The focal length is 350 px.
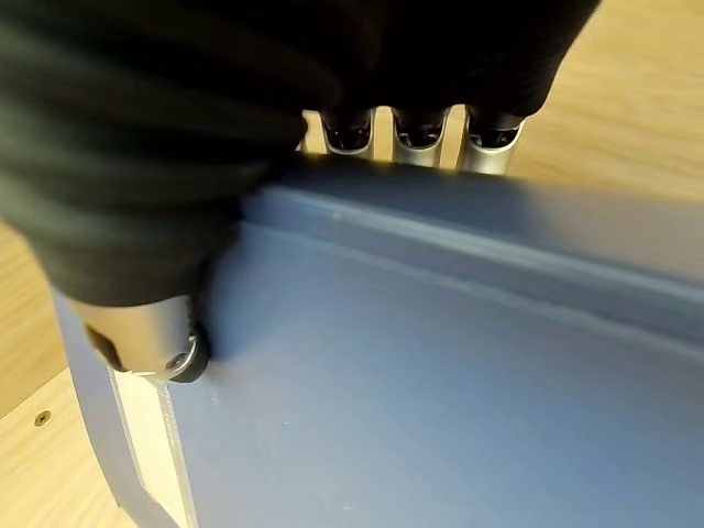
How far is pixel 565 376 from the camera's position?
1.92 inches

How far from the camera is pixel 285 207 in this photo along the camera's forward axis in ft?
0.20

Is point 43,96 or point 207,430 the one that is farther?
point 207,430

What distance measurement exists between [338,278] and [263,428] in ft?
0.16

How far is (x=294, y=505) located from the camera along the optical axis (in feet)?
0.30

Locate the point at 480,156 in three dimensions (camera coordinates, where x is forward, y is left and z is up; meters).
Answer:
(0.110, -0.047, 0.040)

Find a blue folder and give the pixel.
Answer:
(439,374)

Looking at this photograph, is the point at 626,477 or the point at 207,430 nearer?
the point at 626,477

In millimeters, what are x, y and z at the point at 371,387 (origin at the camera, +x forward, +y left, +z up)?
(66, -7, -21)

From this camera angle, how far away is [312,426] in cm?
7.8

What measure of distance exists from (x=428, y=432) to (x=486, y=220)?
39mm

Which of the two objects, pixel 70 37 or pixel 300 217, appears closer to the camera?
pixel 70 37

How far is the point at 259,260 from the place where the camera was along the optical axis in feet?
0.23

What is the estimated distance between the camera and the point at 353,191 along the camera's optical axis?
0.06 meters

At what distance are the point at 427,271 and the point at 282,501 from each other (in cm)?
8.0

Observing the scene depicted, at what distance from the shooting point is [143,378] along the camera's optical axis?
105 mm

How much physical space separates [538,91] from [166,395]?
0.13m

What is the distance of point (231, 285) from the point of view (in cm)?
7.6
